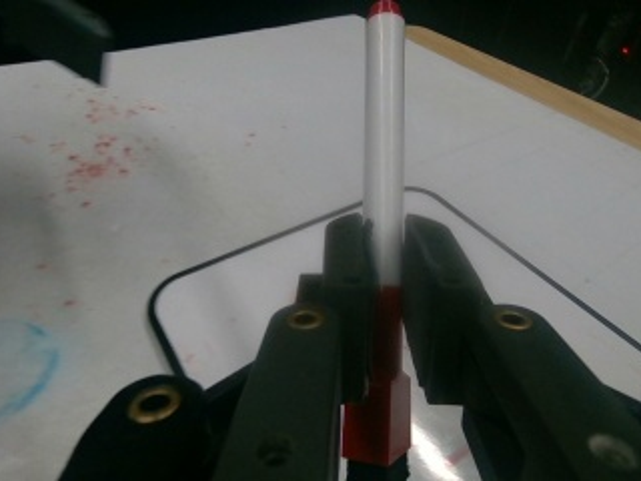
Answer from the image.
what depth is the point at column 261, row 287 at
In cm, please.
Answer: The camera is 19.1 cm from the point at column 261, row 287.
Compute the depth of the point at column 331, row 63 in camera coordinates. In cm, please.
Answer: Somewhere near 39.3 cm.
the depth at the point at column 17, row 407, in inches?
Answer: Approximately 6.0 in.
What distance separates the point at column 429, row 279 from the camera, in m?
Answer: Depth: 0.080 m.
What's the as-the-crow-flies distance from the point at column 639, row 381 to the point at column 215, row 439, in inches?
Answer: I get 6.6 in.
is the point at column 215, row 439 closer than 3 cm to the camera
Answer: no
